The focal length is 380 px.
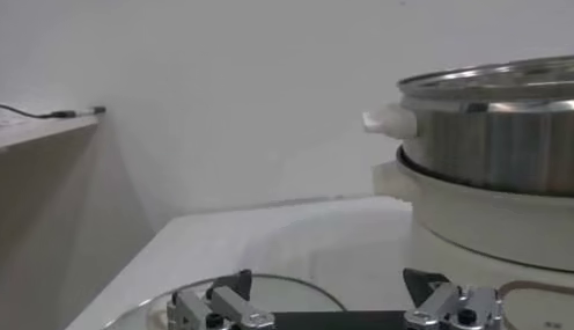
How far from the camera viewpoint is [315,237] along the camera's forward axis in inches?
22.17

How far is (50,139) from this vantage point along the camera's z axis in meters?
0.73

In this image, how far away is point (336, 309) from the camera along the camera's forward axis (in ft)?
1.24

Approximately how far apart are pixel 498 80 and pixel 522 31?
23.7 cm

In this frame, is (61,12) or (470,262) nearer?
(470,262)

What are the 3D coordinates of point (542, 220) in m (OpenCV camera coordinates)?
(0.173, 0.038, 0.245)

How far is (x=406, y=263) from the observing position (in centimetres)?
45.3

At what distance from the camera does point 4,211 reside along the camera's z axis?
77.3 centimetres

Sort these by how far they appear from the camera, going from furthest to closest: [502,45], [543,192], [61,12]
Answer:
[61,12] → [502,45] → [543,192]

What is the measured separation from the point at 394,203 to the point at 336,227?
12.7 cm

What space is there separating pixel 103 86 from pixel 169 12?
0.18 m

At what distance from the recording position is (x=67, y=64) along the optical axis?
69.3cm

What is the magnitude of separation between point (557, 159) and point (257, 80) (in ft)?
1.67

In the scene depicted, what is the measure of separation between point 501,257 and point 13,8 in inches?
31.98

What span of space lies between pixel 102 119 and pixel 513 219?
68.1cm

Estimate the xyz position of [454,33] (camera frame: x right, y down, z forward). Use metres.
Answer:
(0.273, -0.214, 0.613)

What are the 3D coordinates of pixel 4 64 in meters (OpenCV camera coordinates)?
(-0.496, -0.175, 0.703)

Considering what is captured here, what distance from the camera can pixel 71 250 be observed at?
30.83 inches

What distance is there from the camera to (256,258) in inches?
20.63

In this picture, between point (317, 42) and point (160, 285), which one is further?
point (317, 42)

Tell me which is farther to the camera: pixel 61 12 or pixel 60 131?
pixel 61 12

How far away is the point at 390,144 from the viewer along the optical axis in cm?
67.1

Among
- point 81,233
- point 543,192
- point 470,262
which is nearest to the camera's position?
point 543,192
